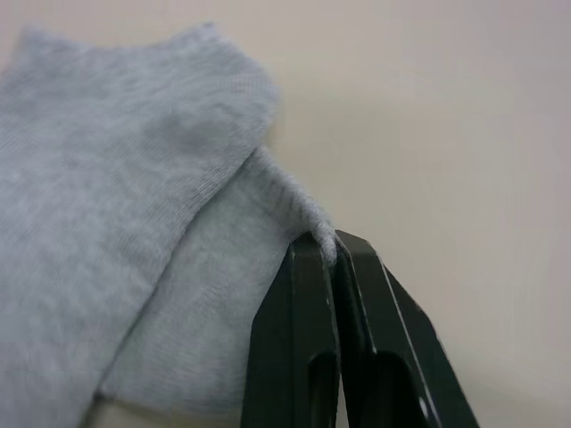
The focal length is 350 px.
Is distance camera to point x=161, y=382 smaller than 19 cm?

yes

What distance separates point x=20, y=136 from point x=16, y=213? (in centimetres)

approx. 2.9 cm

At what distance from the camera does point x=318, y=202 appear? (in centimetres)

approx. 9.4 cm

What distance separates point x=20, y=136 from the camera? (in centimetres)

approx. 10.4 cm

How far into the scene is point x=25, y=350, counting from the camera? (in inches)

approx. 2.9 in

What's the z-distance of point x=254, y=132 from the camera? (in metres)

approx. 0.099 m

